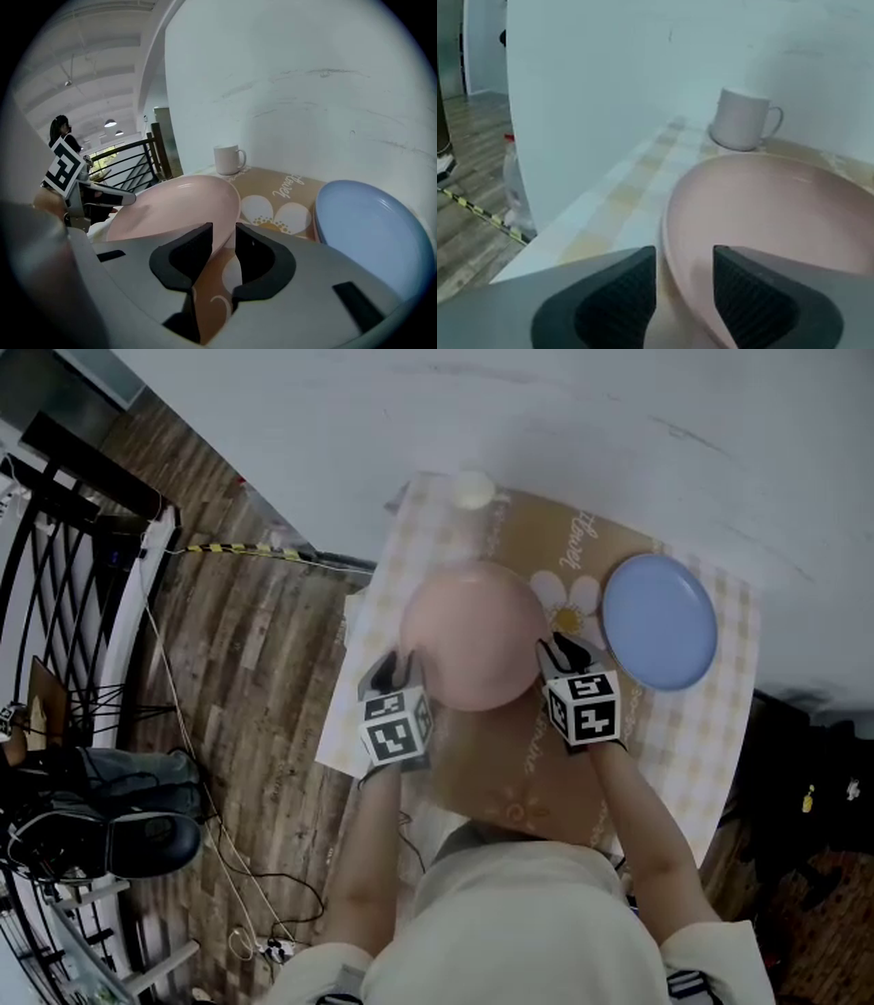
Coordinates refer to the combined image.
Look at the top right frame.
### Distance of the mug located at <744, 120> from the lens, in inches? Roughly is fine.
12

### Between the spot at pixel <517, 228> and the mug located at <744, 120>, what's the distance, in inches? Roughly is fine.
52

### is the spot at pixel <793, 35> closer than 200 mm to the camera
No.

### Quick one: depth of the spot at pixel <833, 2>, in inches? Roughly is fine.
9

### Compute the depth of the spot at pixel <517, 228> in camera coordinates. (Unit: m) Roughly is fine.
1.14

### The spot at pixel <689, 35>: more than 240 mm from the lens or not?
Yes.

